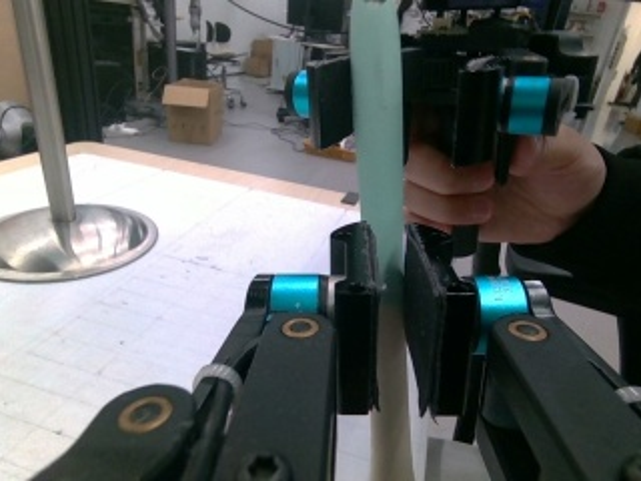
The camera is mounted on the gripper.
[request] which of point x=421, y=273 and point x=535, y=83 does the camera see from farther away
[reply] Point x=535, y=83, I'd say.
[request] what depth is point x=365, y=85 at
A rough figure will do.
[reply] It's roughly 106 millimeters from the lens.
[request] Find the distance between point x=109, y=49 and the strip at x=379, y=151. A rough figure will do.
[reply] I'd say 3611 millimeters.
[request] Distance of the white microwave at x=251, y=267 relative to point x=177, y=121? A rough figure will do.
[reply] No white microwave in view, so I can't say.
